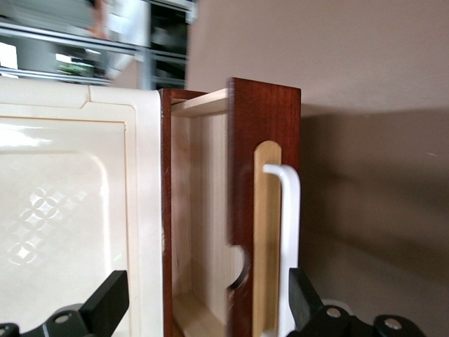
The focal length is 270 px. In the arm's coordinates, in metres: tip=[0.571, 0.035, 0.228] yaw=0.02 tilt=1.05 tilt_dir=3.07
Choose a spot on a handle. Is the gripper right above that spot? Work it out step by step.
Handle: pixel (284, 232)
Going straight down, the gripper lands at: (407, 211)
Error right in the image ≈ -0.018 m
Error up in the image ≈ -0.002 m
Image right, in the arm's axes = (cos(yaw), sin(yaw)) = (cos(0.02), sin(0.02)) = (1.000, 0.020)
Image up, in the arm's axes = (-sin(yaw), cos(yaw)) = (-0.020, 1.000)
Move = error right × image right + error up × image up = -0.018 × (1.000, 0.020) + (-0.002) × (-0.020, 1.000) = (-0.018, -0.002) m
Goal = tip + move = (0.571, 0.035) + (-0.018, -0.002) = (0.553, 0.033) m
Length of the move = √((-0.018)² + (-0.002)²) = 0.018 m
Lined up (within 0.02 m)? 0.018 < 0.02, so yes
